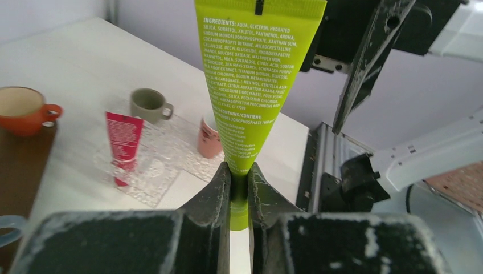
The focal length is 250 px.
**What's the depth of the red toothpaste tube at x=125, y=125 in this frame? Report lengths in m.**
Approximately 0.313 metres

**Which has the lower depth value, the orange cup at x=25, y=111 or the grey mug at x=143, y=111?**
The orange cup

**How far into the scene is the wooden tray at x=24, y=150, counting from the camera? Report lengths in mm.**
Approximately 360 millimetres

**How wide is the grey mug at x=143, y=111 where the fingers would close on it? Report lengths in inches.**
Approximately 3.4 inches

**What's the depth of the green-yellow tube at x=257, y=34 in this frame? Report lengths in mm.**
Approximately 87 millimetres

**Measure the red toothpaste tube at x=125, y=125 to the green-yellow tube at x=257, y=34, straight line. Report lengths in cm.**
Approximately 27.5 centimetres

